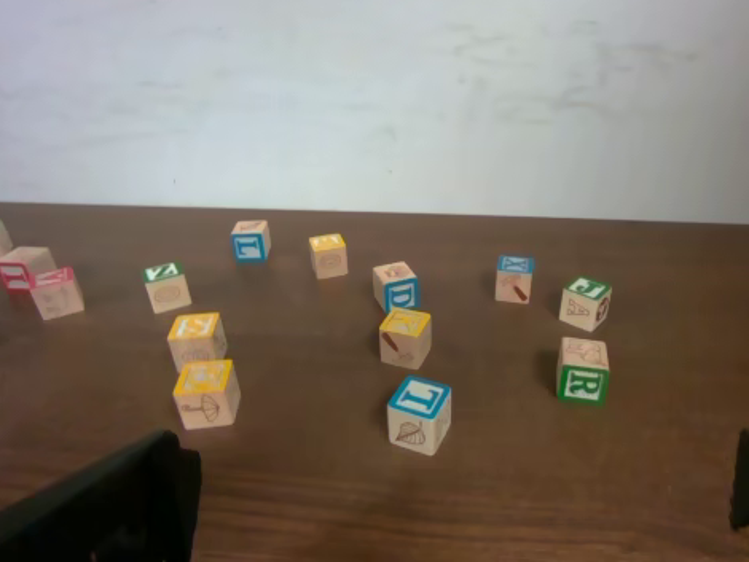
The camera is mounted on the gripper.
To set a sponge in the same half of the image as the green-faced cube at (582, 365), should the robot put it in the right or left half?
right
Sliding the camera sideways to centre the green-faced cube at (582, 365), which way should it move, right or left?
right
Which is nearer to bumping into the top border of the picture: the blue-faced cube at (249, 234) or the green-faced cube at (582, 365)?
the blue-faced cube
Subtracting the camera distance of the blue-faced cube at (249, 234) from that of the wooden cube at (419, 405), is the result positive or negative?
negative
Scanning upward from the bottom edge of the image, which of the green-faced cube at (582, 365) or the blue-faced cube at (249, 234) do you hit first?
the green-faced cube
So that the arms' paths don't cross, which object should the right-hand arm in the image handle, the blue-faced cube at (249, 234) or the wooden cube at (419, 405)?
the wooden cube
